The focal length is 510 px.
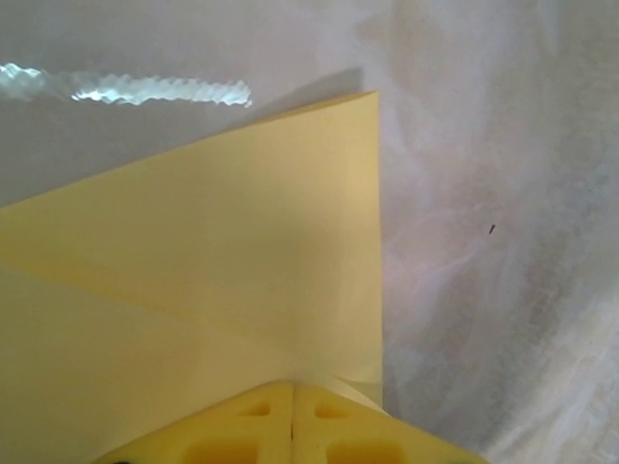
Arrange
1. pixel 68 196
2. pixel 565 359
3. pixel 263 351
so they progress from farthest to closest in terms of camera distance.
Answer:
pixel 565 359
pixel 263 351
pixel 68 196

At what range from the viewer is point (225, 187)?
0.069 metres

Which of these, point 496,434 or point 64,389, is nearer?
point 64,389

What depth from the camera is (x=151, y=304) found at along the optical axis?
67 mm

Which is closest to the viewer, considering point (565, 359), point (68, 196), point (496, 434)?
point (68, 196)

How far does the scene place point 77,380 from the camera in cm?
6.4

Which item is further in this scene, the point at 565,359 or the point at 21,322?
the point at 565,359

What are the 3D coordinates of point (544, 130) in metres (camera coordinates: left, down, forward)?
(-0.056, -0.024, 0.124)

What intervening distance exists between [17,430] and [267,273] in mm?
38

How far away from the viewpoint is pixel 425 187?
0.327 ft

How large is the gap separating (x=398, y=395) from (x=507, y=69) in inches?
2.97

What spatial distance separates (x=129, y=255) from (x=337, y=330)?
0.044 m

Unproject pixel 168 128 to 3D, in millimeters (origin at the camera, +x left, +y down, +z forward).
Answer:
(17, -12, 61)

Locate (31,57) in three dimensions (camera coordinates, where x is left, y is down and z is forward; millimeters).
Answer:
(27, -17, 49)

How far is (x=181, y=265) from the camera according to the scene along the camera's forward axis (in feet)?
0.224

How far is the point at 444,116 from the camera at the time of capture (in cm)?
9.6

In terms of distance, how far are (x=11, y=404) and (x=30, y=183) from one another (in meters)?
0.027

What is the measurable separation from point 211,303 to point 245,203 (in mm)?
15

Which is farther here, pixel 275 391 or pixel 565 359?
pixel 565 359

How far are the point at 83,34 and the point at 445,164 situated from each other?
0.071 m

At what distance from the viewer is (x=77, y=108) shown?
0.053 m

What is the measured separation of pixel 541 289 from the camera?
0.513 feet

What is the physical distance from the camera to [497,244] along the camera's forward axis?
128mm
